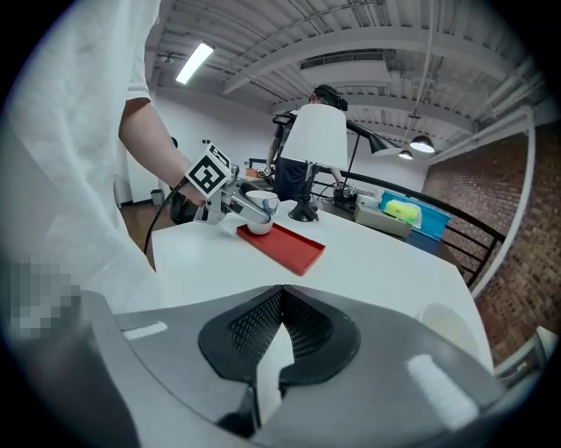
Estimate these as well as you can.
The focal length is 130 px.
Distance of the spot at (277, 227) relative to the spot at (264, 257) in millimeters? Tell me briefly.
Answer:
Approximately 127 mm.
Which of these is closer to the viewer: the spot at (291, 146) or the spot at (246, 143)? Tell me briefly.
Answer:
Looks like the spot at (291, 146).
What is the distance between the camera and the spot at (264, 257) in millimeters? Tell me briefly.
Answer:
Estimated at 264 mm.
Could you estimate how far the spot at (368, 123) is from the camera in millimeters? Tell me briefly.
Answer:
The depth is 3619 mm.
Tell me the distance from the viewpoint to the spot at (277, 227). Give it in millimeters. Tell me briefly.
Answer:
I'd estimate 377 mm.
